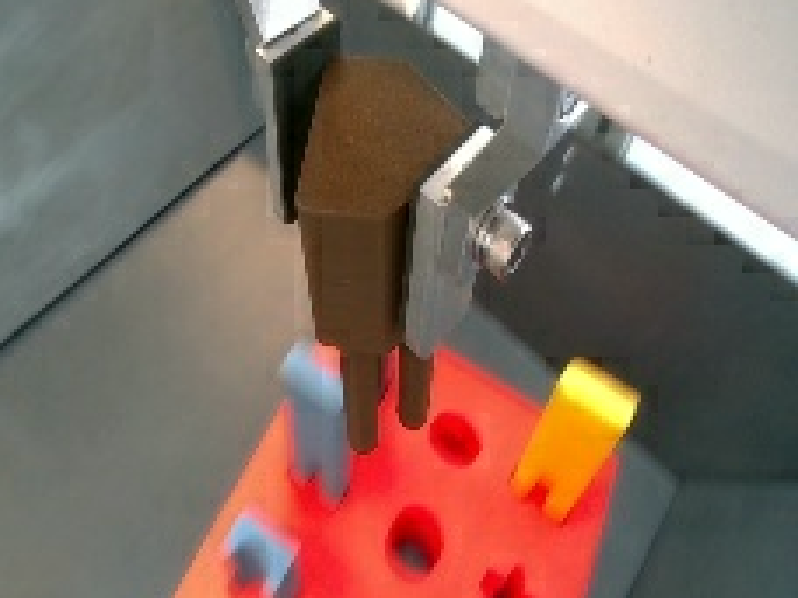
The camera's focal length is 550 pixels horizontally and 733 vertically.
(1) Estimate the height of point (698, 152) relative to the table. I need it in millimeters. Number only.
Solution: 366
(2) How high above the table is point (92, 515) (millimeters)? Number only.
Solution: 0
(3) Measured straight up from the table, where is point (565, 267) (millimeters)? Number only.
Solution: 75
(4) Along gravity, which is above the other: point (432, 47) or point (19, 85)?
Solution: point (432, 47)
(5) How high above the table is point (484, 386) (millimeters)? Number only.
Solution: 48
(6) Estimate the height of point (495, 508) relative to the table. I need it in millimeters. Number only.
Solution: 48
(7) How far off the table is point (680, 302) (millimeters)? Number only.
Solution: 107
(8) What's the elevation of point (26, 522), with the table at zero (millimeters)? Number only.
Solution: 0
